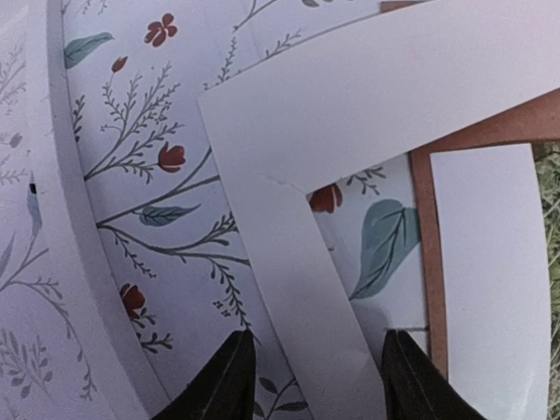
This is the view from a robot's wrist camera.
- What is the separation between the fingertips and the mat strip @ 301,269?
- approximately 25 mm
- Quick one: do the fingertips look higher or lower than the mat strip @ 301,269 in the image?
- lower
